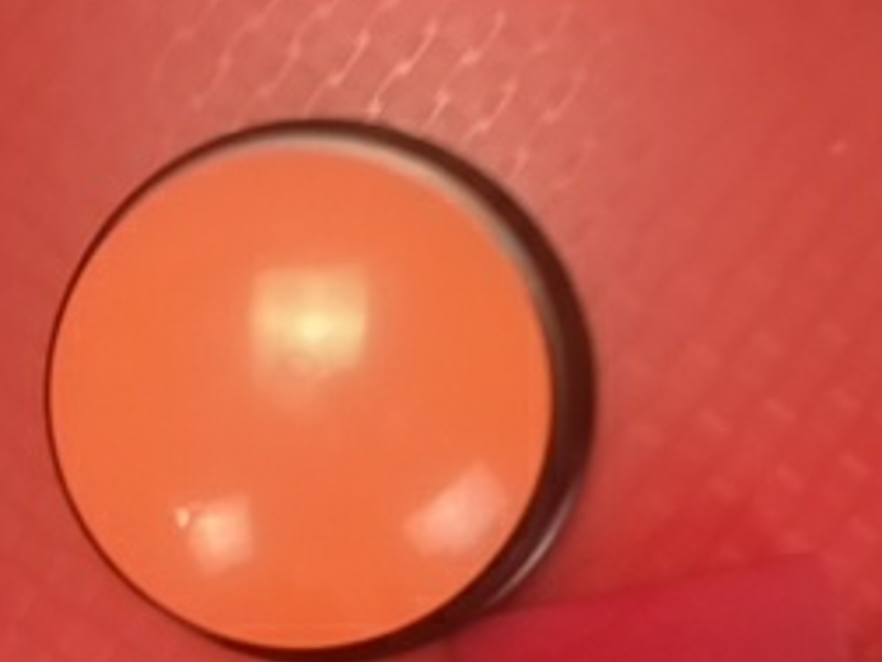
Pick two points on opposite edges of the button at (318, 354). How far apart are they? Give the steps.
True size ≈ 7.8 cm
Edges: (318, 124), (318, 660)
Size in pixels = 660 - 124 = 536 px
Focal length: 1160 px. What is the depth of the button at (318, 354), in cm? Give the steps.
Depth = focal length × true size / size in pixels = 1160 × 7.8 / 536 = 16.9 cm
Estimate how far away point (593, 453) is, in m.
0.20
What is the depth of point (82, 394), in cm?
16.4
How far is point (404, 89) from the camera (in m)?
0.20
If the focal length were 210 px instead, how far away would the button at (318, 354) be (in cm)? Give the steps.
Depth = focal length × true size / size in pixels = 210 × 7.8 / 536 = 3.1 cm
